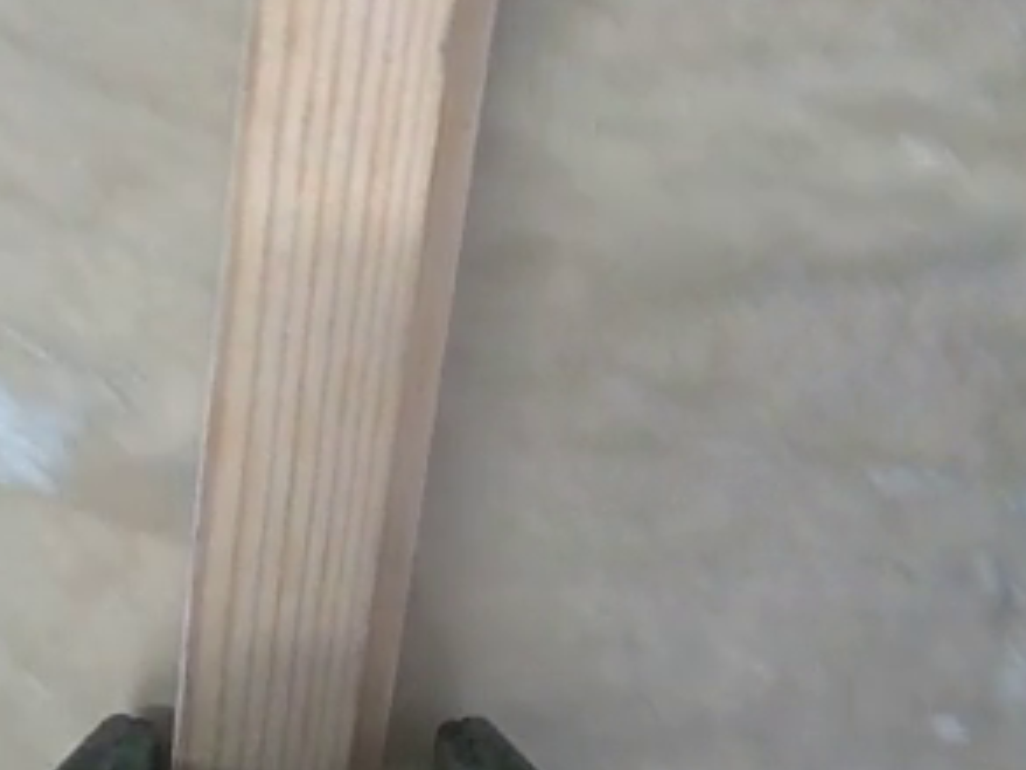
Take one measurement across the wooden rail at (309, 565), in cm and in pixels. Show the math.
Actual size ≈ 1.9 cm
Endpoints: (198, 549), (406, 580)
Size in the image = sqrt((406 - 198)^2 + (580 - 549)^2) = 210 px
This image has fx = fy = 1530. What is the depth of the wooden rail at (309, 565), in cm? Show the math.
Depth = focal length * actual size / size in the image = 1530 * 1.9 / 210 = 13.8 cm
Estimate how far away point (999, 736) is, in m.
0.16
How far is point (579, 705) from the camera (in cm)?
15.2
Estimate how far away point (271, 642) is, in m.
0.14
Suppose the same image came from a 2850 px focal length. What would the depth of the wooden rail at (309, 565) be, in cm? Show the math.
Depth = focal length * actual size / size in the image = 2850 * 1.9 / 210 = 25.8 cm
